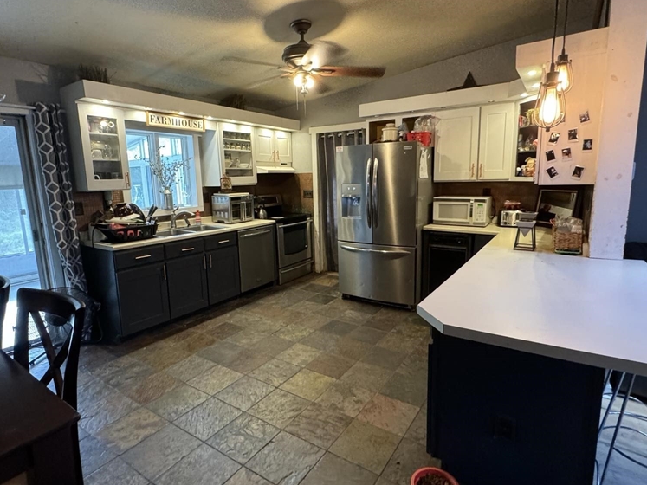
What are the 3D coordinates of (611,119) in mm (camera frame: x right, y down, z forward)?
(1563, -673, 1846)

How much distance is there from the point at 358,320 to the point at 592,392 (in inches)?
91.6

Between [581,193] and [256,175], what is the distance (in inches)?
140

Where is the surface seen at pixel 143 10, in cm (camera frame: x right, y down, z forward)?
(-122, -157, 234)

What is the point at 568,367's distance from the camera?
127cm

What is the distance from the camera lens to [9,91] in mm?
2738

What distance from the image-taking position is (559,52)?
6.26ft

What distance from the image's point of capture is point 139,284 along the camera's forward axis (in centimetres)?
310

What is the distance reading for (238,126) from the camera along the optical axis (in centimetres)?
429

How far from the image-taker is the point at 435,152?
3798mm

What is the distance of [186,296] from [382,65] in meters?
3.30

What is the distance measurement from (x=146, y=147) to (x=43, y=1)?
174 centimetres

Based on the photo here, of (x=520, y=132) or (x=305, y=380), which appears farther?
(x=520, y=132)

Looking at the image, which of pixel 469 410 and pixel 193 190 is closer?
pixel 469 410

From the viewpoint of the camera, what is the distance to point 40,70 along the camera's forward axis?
2.89 m

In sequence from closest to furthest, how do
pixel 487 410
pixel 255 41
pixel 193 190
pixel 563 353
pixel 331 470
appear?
pixel 563 353
pixel 487 410
pixel 331 470
pixel 255 41
pixel 193 190

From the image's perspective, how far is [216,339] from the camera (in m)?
3.14

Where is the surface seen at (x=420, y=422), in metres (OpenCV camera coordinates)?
(0.57, 1.04, 2.04)

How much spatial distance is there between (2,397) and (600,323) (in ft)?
6.19

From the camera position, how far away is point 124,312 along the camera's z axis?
119 inches

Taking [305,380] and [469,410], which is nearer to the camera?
[469,410]

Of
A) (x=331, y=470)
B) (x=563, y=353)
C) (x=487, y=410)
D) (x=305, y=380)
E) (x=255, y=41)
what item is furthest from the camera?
(x=255, y=41)

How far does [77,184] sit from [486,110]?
3918 millimetres
